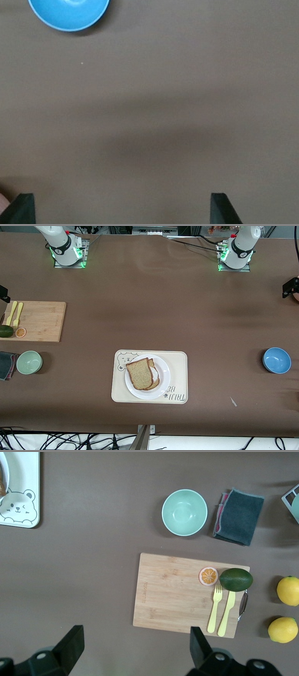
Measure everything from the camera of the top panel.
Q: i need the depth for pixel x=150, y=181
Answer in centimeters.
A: Roughly 59.3 centimeters.
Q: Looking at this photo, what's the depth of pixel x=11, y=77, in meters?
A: I'd say 0.539 meters.
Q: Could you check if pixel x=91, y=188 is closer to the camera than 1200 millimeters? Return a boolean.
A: true
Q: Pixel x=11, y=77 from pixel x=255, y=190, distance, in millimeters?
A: About 512 millimeters.
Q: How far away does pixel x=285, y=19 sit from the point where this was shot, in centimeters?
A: About 50.3 centimeters from the camera.
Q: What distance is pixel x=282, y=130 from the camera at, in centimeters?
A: Approximately 55.9 centimeters.
